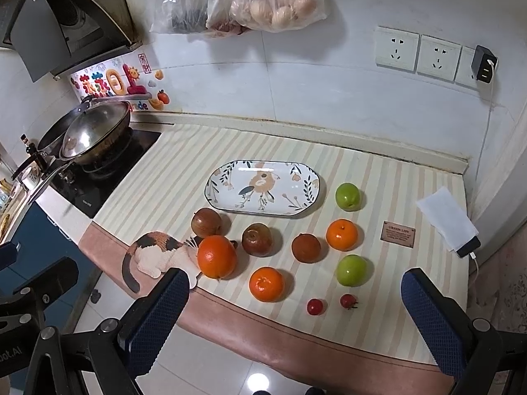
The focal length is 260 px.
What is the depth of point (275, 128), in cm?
72.9
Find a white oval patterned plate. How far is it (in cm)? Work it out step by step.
Position in the image: (256, 187)
Endpoints: (205, 185), (319, 190)
Size in the image = √((319 − 205)² + (190 − 185)²) = 114 px
Physical size ≈ 28.0 cm
Depth = focal length × physical size ÷ size in the image = 260 × 28.0 ÷ 114 = 63.9 cm
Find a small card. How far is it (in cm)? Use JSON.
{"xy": [396, 234], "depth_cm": 51.3}
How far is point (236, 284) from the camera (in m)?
0.474
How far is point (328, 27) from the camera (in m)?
0.455
